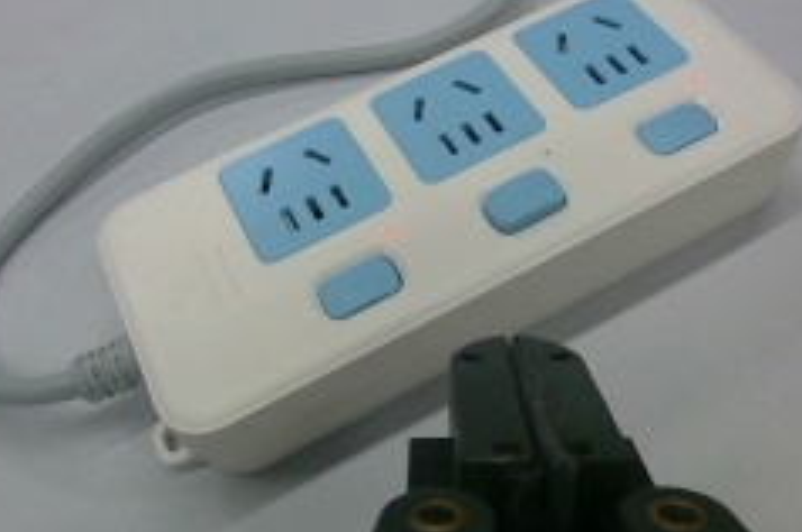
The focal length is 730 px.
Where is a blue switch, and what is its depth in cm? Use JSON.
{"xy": [365, 284], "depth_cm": 16.1}
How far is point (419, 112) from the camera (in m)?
0.184
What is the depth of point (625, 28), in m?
0.191
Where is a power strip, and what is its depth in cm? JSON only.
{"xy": [419, 220], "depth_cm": 16.8}
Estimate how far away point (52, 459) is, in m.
0.182
